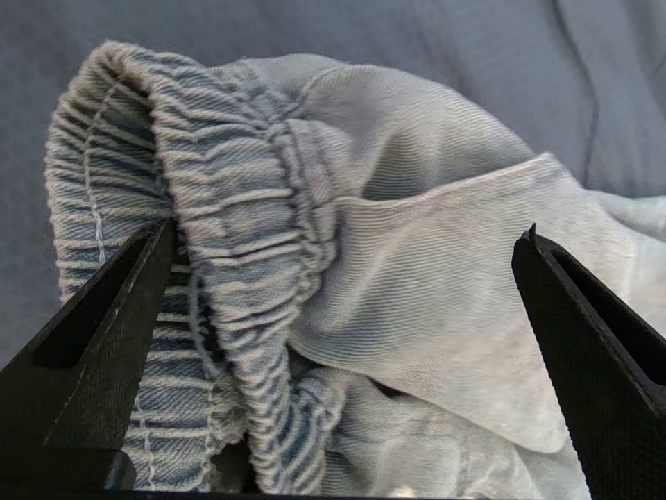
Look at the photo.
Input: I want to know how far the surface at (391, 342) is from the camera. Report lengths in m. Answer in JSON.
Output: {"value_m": 0.182}
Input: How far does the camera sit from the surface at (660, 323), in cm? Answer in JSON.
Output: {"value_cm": 34.1}
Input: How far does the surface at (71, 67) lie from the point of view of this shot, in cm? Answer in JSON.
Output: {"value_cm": 15.7}
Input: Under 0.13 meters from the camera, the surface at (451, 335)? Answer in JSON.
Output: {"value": false}
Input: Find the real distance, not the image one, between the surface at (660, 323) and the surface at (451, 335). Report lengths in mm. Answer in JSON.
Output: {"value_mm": 244}
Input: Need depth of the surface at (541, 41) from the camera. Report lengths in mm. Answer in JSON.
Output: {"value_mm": 296}
